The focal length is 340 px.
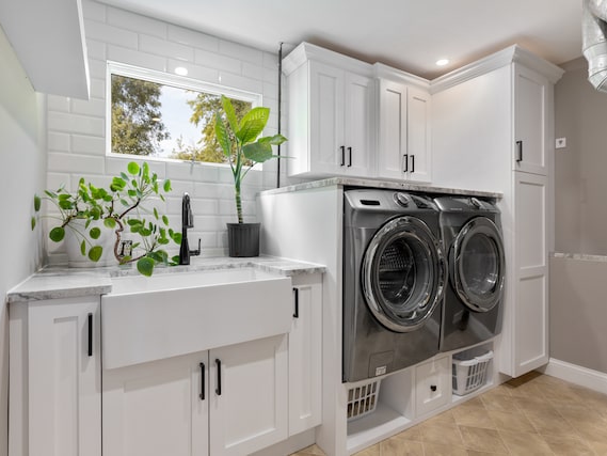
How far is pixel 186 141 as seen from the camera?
7.57 feet

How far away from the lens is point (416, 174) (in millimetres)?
2847

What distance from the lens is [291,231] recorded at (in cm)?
202

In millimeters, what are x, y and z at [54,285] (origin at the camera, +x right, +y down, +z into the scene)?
(-900, 209, 1232)

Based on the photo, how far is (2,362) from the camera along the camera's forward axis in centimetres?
106

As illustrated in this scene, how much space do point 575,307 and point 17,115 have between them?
344cm

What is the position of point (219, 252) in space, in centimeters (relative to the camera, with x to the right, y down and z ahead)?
(-58, 17, 233)

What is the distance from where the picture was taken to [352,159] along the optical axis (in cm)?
255

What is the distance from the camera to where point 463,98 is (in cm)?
265

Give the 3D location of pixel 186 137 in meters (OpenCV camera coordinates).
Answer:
(-0.80, -0.62, 2.31)

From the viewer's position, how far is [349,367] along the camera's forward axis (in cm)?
164

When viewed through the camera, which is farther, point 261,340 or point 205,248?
point 205,248

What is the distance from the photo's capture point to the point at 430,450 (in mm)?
1743

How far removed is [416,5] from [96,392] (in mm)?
2506

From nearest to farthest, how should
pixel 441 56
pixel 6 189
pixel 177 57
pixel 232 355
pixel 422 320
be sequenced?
1. pixel 6 189
2. pixel 232 355
3. pixel 422 320
4. pixel 177 57
5. pixel 441 56

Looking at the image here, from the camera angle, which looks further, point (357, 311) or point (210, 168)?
point (210, 168)

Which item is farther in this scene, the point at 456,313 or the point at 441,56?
the point at 441,56

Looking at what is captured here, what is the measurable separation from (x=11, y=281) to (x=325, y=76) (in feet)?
6.96

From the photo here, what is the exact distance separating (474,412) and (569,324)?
1.10 meters

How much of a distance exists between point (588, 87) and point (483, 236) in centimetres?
152

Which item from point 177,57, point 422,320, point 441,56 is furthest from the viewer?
point 441,56

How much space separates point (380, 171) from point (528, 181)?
105cm

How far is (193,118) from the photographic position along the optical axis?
92.2 inches
